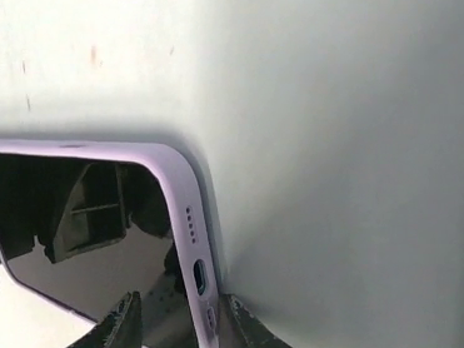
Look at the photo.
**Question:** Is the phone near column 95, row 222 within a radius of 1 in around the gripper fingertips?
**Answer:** No.

